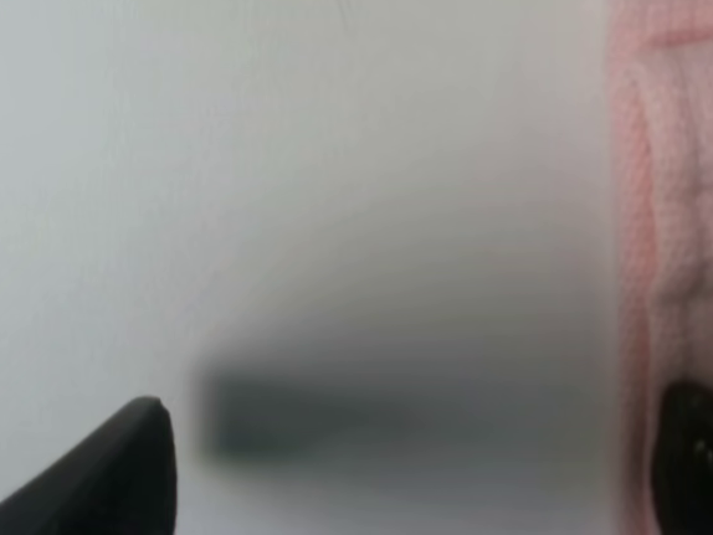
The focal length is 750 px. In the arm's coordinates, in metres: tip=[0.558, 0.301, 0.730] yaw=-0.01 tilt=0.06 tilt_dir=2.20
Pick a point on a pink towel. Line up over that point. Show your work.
Pink towel: at (692, 45)
Where the gripper would land: (406, 410)
Gap right in the picture: about 0.039 m
Gap up in the picture: about 0.059 m
Picture right, in the arm's axes = (cos(yaw), sin(yaw)) = (cos(-0.01), sin(-0.01)) = (1.000, -0.010)
Picture up, in the arm's axes = (-sin(yaw), cos(yaw)) = (0.010, 1.000)
Move = gap right * picture right + gap up * picture up = 0.039 * (1.000, -0.010) + 0.059 * (0.010, 1.000) = (0.040, 0.059) m
Target = tip + move = (0.558, 0.301) + (0.040, 0.059) = (0.598, 0.360) m
Length of the move = sqrt(0.040^2 + 0.059^2) = 0.071 m
Already lined up (within 0.02 m)? 0.071 >= 0.02, so no
